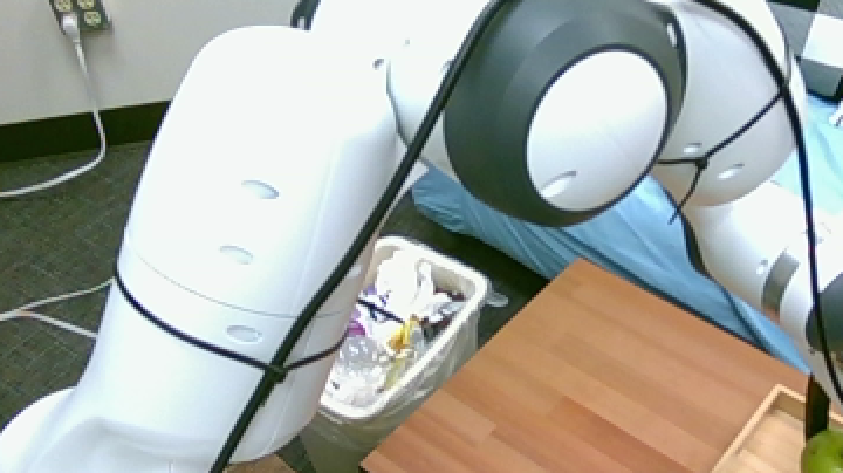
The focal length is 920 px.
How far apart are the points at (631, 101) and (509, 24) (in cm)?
5.8
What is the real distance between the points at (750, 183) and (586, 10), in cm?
20.7
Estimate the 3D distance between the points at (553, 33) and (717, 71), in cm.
14.3
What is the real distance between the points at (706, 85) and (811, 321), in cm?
27.7
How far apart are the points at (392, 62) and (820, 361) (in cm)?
61.3
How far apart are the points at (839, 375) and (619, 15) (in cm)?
57.3
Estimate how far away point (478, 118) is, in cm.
36.6
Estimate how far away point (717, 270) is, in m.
0.755
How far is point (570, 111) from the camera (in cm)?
36.3
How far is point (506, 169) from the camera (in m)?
0.374
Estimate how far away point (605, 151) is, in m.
0.378
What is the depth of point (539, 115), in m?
0.363
